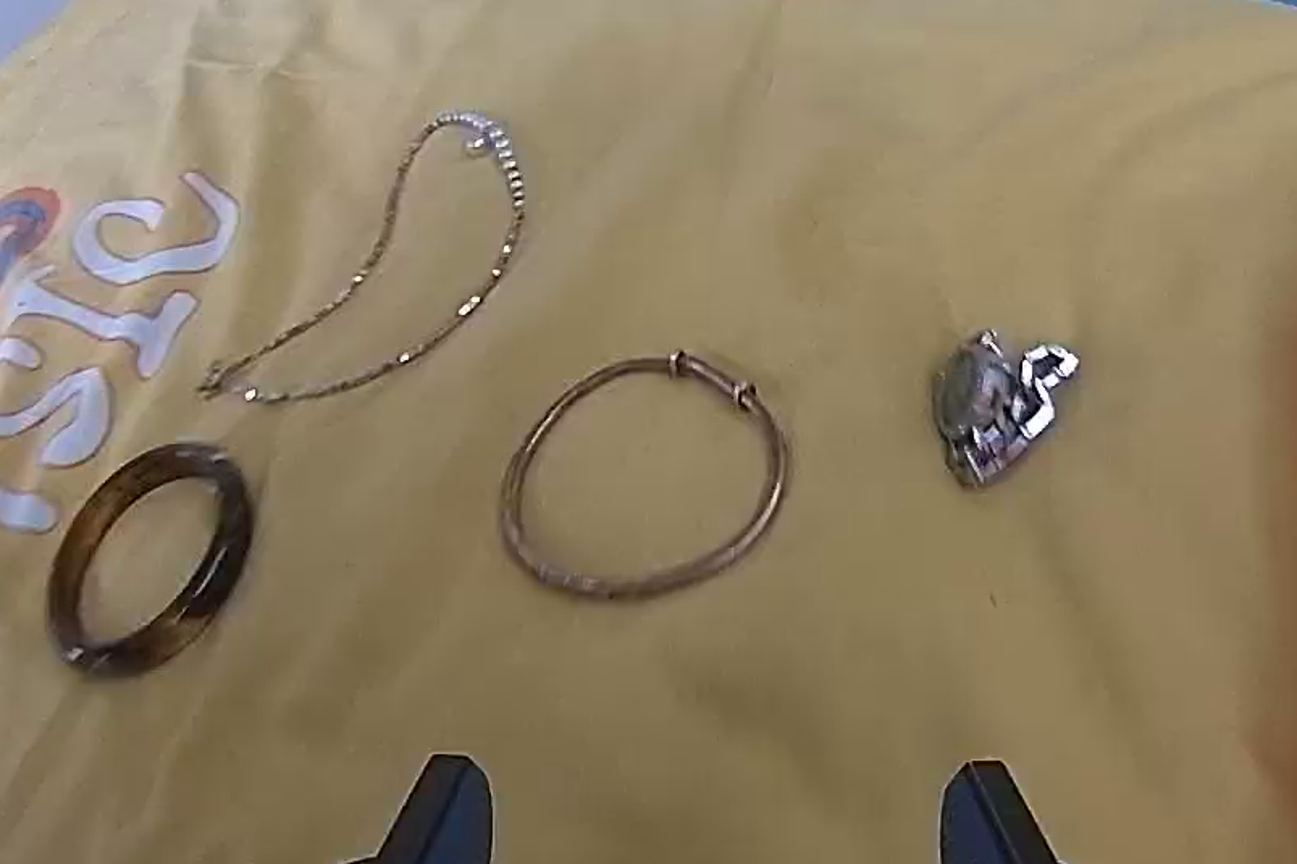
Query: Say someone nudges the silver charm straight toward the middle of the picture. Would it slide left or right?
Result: left
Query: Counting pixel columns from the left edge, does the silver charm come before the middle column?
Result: no
